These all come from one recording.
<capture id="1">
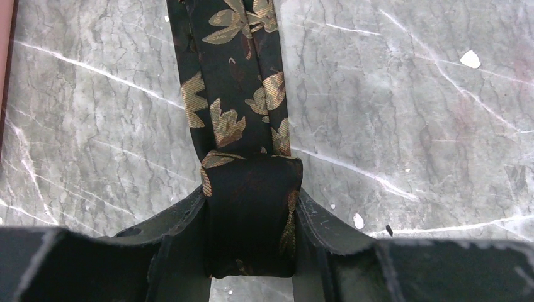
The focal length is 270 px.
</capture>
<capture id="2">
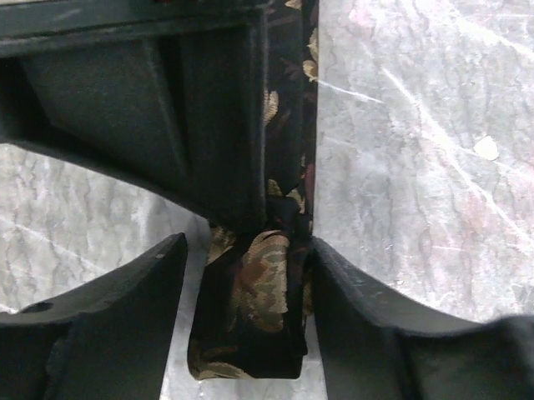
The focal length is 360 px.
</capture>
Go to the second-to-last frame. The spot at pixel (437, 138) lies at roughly 0.145 m from the camera.
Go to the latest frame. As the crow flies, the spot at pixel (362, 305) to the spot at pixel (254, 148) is 0.050 m.
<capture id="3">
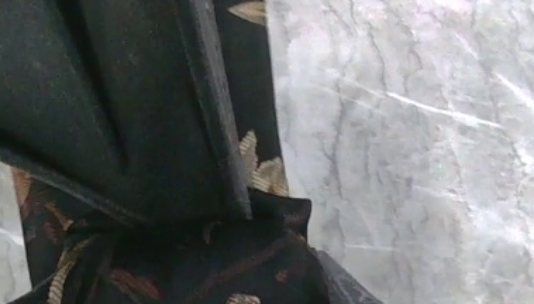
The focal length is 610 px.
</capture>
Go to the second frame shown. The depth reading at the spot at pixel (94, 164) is 0.096 m.
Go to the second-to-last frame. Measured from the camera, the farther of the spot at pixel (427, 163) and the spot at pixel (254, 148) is the spot at pixel (427, 163).
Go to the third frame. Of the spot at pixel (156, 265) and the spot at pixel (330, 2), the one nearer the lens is the spot at pixel (156, 265).
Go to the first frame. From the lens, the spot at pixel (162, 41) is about 0.175 m away.
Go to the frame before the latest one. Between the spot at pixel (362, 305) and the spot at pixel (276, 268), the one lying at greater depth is the spot at pixel (276, 268).
